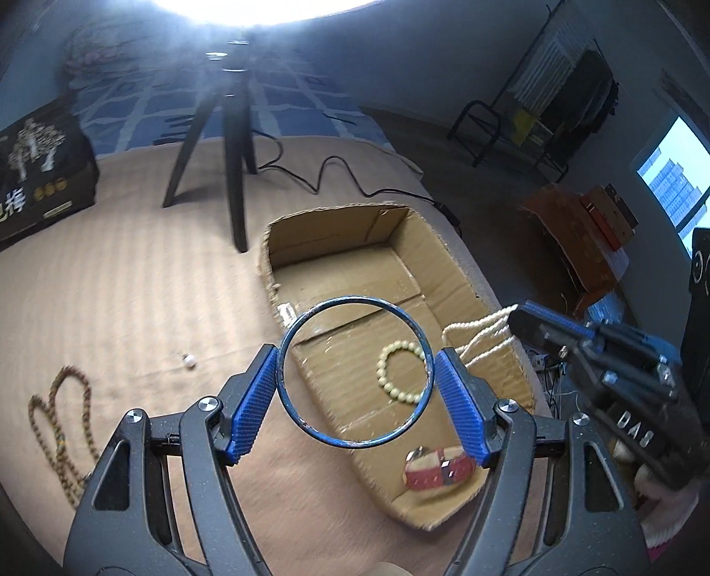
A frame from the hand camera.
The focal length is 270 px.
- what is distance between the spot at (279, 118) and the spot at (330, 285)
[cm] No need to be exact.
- 39cm
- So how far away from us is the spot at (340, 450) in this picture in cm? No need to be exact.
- 19cm
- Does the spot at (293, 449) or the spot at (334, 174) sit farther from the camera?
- the spot at (334, 174)
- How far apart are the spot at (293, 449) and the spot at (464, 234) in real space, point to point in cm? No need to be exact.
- 101cm
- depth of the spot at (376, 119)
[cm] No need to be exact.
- 138cm
